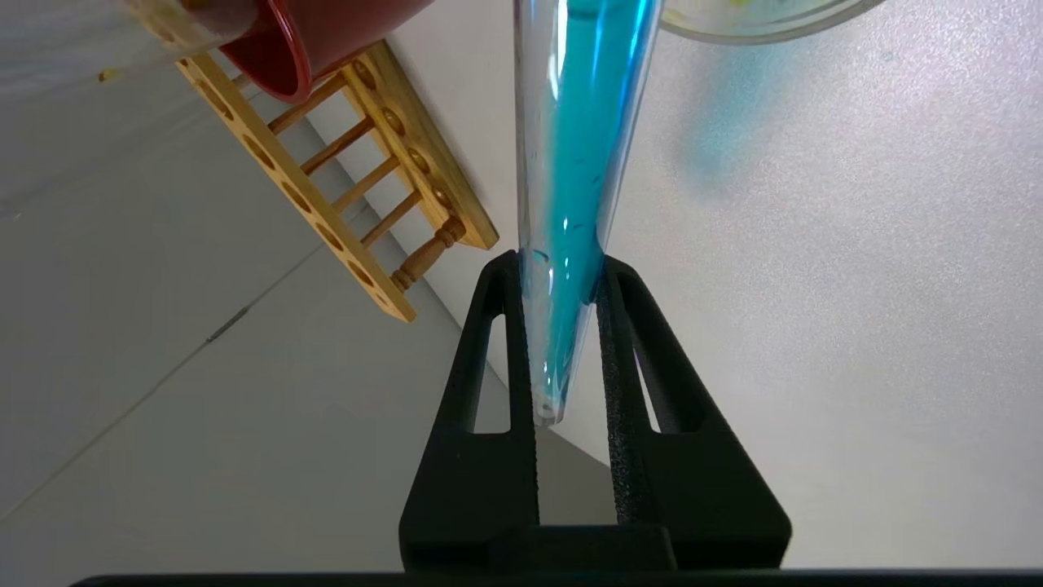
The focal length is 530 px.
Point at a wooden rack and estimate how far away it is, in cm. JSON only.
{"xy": [371, 82], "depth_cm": 30.7}
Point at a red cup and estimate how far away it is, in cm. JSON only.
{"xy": [323, 31], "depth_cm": 13.7}
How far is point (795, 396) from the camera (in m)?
0.258
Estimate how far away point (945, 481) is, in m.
0.226
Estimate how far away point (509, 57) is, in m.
0.226
